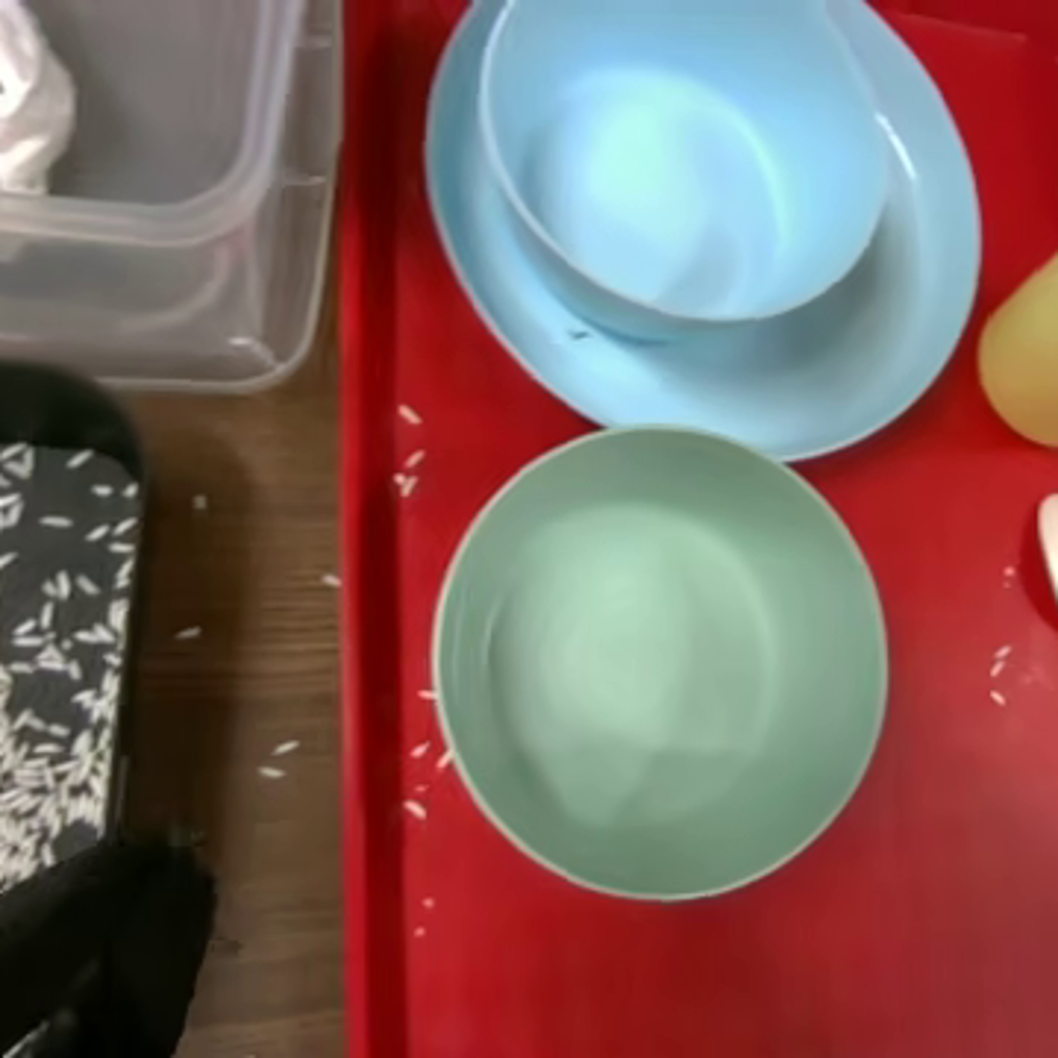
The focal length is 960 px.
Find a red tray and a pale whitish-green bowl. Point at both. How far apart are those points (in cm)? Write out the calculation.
Red tray: pixel (383, 592), depth ~ 26.6 cm
Pale whitish-green bowl: pixel (656, 662), depth ~ 28.4 cm
Gap across the image ~ 7.9 cm
Depth gap = 28.4 - 26.6 = 1.8 cm
Total distance = sqrt(gap across the image**2 + depth gap**2) = sqrt(7.9**2 + 1.8**2) = 8.1 cm
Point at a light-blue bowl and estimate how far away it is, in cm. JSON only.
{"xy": [677, 148], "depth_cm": 31.7}
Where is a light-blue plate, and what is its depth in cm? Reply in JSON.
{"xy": [927, 268], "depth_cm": 32.7}
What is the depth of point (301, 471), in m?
0.270
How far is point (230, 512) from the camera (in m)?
0.263
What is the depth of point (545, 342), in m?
0.290
